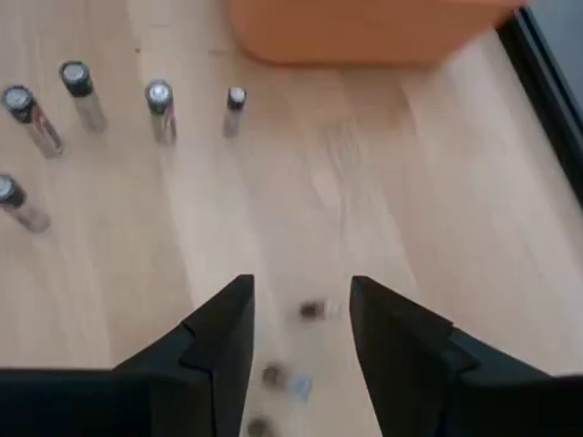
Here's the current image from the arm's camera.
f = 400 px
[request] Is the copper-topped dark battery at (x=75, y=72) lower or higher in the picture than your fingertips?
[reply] The copper-topped dark battery at (x=75, y=72) is higher in the picture.
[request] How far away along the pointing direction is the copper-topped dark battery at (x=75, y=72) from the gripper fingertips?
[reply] The copper-topped dark battery at (x=75, y=72): 11.4 centimetres.
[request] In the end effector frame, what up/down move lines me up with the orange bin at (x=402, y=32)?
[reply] 8.0 centimetres up in the tool frame.
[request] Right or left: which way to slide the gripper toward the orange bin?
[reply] Right!
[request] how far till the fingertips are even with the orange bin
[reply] The orange bin is 18.1 centimetres ahead.
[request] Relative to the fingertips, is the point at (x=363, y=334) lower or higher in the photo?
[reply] The point at (x=363, y=334) is lower in the photo.
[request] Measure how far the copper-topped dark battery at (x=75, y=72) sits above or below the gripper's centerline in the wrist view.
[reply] Approximately 5.6 centimetres up.
